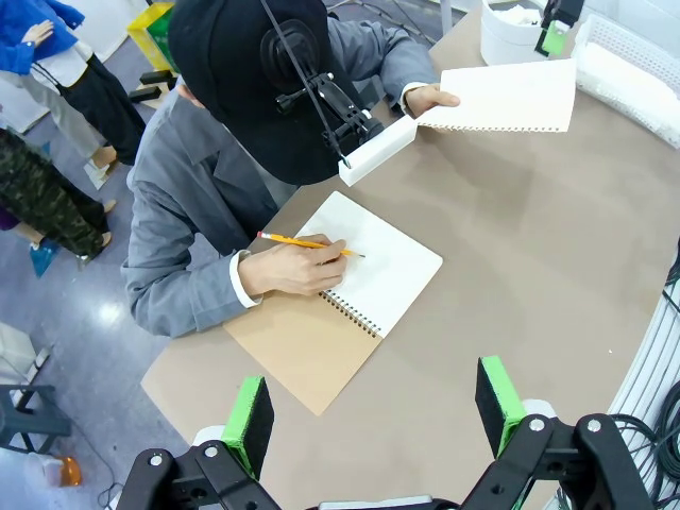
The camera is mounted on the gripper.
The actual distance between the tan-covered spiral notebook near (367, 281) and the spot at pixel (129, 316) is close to one hundred fifty-four centimetres.
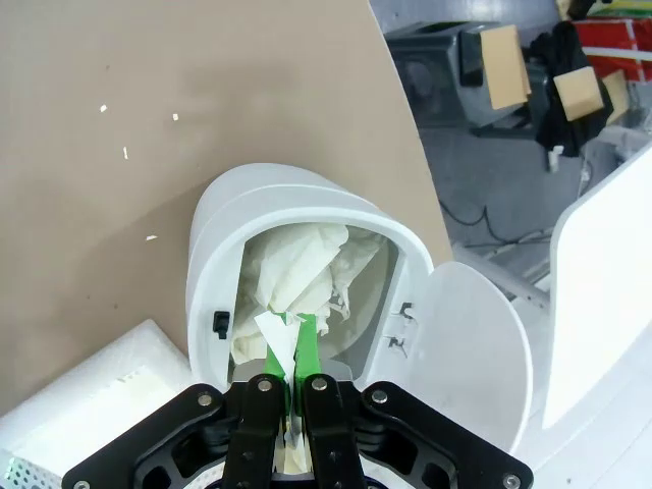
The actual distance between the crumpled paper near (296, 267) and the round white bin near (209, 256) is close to four centimetres.
